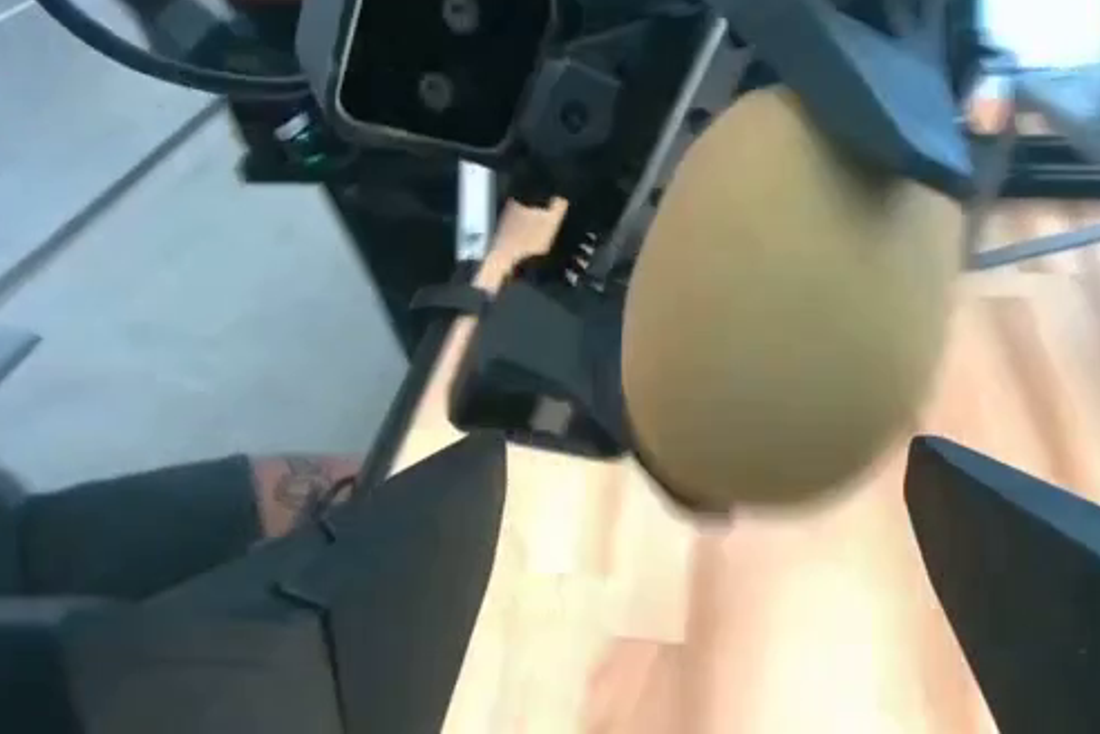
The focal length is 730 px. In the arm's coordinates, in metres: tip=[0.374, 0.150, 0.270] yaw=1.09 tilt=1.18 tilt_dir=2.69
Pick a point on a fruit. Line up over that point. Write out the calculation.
Fruit: pixel (792, 296)
Going straight down, the gripper lands at: (721, 486)
Gap right in the image ≈ 0.011 m
Gap up in the image ≈ 0.015 m
Image right, in the arm's axes = (cos(yaw), sin(yaw)) = (cos(1.09), sin(1.09)) = (0.462, 0.887)
Image up, in the arm's axes = (-sin(yaw), cos(yaw)) = (-0.887, 0.462)
Move = gap right × image right + gap up × image up = 0.011 × (0.462, 0.887) + 0.015 × (-0.887, 0.462) = (-0.008, 0.017) m
Goal = tip + move = (0.374, 0.150) + (-0.008, 0.017) = (0.366, 0.167) m
Distance to move = √((-0.008)² + 0.017²) = 0.019 m
Lined up already (within 0.02 m)? 0.019 < 0.02, so yes
